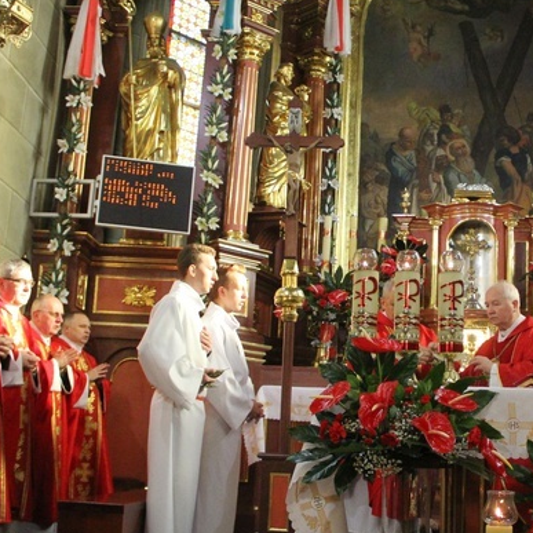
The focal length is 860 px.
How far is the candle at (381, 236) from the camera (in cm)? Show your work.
Edges: (381, 216), (379, 250)
Actual size ~ 35.8 cm
Size in the image = sqrt((381 - 379)**2 + (250 - 216)**2) = 34 px
Depth = focal length * actual size / size in the image = 860 * 35.8 / 34 = 905.5 cm
